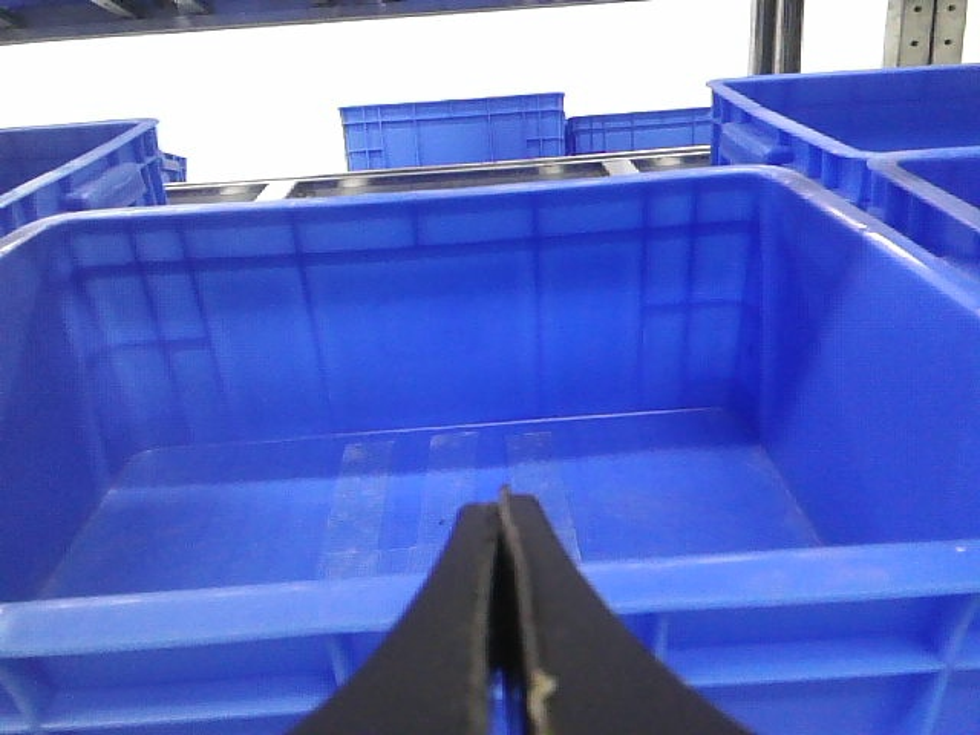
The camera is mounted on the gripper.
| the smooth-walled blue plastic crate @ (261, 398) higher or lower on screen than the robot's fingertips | Higher |
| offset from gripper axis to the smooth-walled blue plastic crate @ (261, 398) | Left 14.4 cm, down 12.3 cm |
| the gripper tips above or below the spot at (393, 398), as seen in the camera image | Below |
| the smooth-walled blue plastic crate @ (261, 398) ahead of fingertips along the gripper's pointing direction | 33.7 cm |
